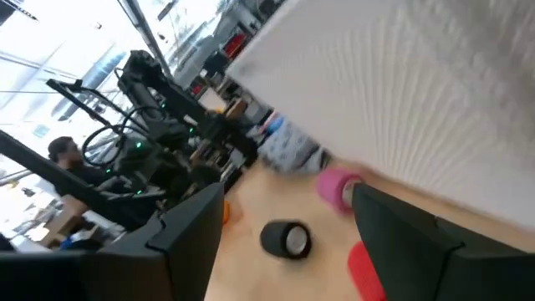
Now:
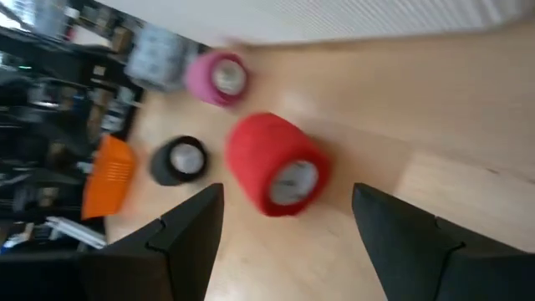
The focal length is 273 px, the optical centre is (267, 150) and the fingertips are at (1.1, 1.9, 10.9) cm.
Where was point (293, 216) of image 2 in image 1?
out of view
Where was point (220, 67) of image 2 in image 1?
[347, 183]
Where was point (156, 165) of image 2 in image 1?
[271, 237]
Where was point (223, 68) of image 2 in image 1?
[347, 185]
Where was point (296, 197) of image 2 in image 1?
out of view
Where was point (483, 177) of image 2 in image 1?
out of view
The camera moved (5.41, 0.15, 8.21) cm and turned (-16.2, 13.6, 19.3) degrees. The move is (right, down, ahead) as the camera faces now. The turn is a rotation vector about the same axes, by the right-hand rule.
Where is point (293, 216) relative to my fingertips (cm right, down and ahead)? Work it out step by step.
In image 1: out of view, so can't triangulate
Depth: about 17.8 cm
Right of the camera = (x - centre x) * depth / focal length = (293 - 267) * 17.8 / 273 = 1.7 cm
Down from the camera = (y - centre y) * depth / focal length = (216 - 150) * 17.8 / 273 = 4.3 cm
From the fingertips = (right, down, depth) - fingertips = (1.7, 4.3, 17.8) - (1.1, 1.9, 10.9) = (0.6, 2.4, 6.9) cm
Would the fingertips close on that exact spot? no
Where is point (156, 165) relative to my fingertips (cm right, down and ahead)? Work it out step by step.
In image 1: (271, 237)
Lens distortion: small
Corrected for the turn = (271, 237) rotated by (16.2, -13.6, -19.3) degrees = (223, 164)
Shift in x = 223 - 156 = 67 px
Pixels from centre = 223 - 267 = -44 px
Depth = (focal length * move right - pixels from centre * move ahead) / shift = (273 * 5.41 - (-44) * 8.21) / 67 = (1476.93 - (-361.24)) / 67 = 1838.17 / 67 = 27.4 cm
Right of the camera = (x - centre x) * depth / focal length = (156 - 267) * 27.4 / 273 = -11.1 cm
Down from the camera = (y - centre y) * depth / focal length = (165 - 150) * 27.4 / 273 = 1.5 cm
From the fingertips = (right, down, depth) - fingertips = (-11.1, 1.5, 27.4) - (1.1, 1.9, 10.9) = (-12.2, -0.4, 16.5) cm
Would the fingertips close on that exact spot? no
